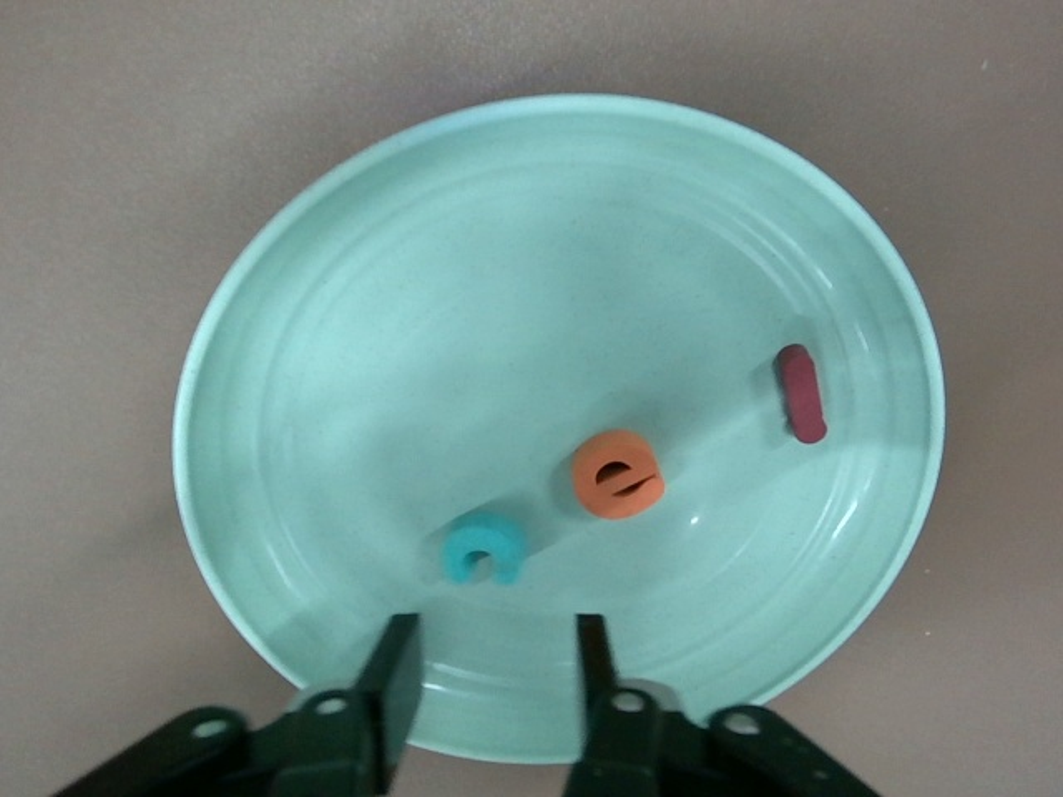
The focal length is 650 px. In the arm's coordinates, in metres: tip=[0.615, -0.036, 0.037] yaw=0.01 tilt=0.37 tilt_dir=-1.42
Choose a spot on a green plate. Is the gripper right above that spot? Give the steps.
Green plate: pixel (333, 249)
Where the gripper would land: (495, 574)
Gap right in the image ~ -0.032 m
Gap up in the image ~ 0.097 m
Image right, in the arm's axes = (cos(yaw), sin(yaw)) = (cos(0.01), sin(0.01)) = (1.000, 0.010)
Image up, in the arm's axes = (-sin(yaw), cos(yaw)) = (-0.010, 1.000)
Move = gap right * image right + gap up * image up = -0.032 * (1.000, 0.010) + 0.097 * (-0.010, 1.000) = (-0.033, 0.097) m
Goal = tip + move = (0.615, -0.036) + (-0.033, 0.097) = (0.582, 0.061) m
Length of the move = sqrt((-0.033)**2 + 0.097**2) = 0.102 m
Lined up (within 0.02 m)? 0.102 >= 0.02, so no
